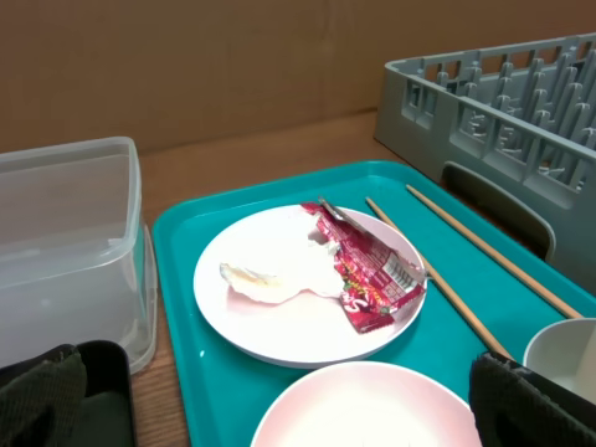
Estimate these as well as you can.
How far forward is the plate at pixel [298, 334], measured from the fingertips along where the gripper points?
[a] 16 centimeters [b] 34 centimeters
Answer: [a] 16 centimeters
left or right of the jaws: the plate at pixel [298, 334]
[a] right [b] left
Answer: [a] right
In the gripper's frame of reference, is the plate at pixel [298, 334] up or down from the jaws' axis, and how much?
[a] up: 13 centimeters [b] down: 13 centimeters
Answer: [b] down: 13 centimeters
